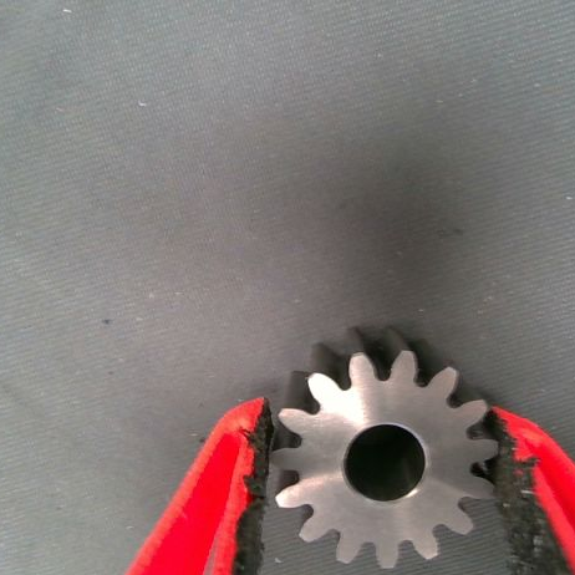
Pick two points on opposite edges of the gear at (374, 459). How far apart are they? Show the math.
Physical span ≈ 3.9 cm
Edges: (278, 465), (495, 453)
Span in the image = √((495 − 278)² + (465 − 453)²) = 217 px
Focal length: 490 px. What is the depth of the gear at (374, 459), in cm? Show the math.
Depth = focal length × physical span ÷ span in the image = 490 × 3.9 ÷ 217 = 8.8 cm
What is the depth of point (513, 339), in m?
0.110
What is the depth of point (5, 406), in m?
0.110
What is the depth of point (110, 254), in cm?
10.6
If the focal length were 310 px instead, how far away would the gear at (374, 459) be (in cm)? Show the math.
Depth = focal length × physical span ÷ span in the image = 310 × 3.9 ÷ 217 = 5.6 cm
